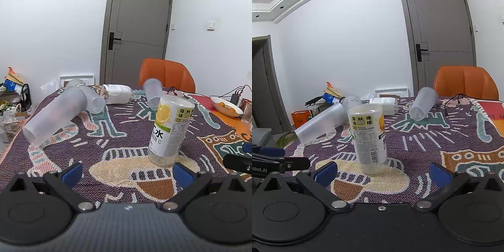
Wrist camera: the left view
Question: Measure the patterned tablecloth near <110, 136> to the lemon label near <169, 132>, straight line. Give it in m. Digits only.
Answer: 0.156

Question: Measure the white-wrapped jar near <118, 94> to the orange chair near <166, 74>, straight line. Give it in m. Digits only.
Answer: 0.686

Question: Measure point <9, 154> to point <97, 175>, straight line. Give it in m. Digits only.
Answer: 0.213

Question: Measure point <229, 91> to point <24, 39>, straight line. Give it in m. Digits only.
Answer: 2.240

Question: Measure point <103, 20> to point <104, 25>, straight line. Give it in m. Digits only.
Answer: 0.066

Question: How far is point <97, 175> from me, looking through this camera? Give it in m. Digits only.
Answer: 0.235

